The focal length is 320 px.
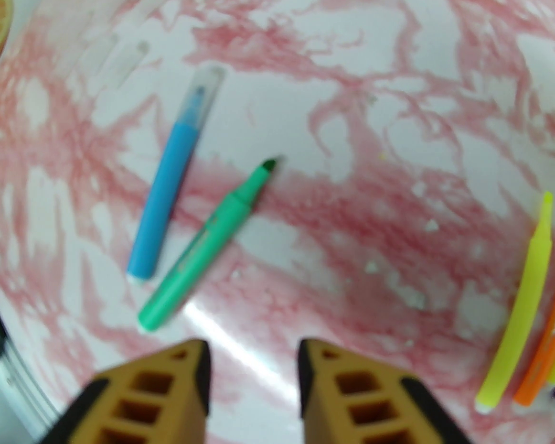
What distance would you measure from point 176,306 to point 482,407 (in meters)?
0.189

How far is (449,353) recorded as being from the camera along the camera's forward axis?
13.7 cm

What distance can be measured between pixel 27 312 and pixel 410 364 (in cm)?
30.7

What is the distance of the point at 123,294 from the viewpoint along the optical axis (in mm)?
185

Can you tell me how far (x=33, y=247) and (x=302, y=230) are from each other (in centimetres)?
23.1

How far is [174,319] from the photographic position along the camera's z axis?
175 mm

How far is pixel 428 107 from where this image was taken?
0.148m

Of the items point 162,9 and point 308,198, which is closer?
point 308,198

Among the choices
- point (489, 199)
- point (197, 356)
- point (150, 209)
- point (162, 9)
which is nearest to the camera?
point (197, 356)

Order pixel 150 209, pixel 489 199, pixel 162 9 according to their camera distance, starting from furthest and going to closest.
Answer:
pixel 162 9 → pixel 150 209 → pixel 489 199

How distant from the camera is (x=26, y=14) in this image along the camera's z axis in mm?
277

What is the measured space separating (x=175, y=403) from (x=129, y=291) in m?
0.145

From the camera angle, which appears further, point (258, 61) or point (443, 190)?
point (258, 61)

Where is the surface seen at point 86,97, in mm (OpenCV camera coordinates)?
(-153, -98, 207)

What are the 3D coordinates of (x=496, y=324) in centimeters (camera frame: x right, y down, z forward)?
(11.9, 5.7, 13.1)

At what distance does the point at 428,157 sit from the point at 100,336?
23.5 centimetres

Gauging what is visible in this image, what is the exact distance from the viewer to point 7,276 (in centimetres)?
22.6

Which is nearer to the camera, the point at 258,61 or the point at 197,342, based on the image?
the point at 197,342

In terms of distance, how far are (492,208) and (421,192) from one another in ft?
0.142

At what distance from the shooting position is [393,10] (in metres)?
0.154

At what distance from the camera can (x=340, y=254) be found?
155mm

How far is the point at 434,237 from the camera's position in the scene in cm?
14.4

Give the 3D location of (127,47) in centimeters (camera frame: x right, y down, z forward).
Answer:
(-11.6, -13.5, 20.1)
